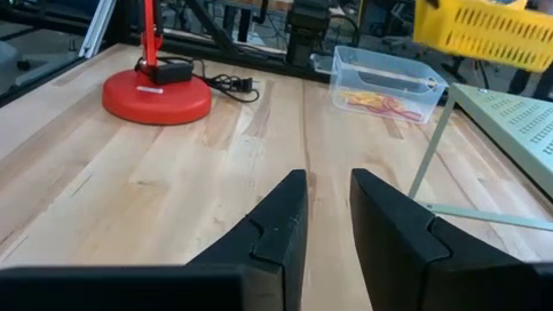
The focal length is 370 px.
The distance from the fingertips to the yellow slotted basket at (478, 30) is 0.347 metres.
